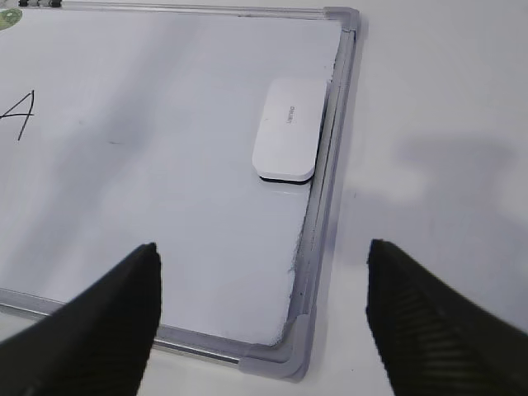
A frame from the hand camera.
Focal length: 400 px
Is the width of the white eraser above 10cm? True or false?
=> false
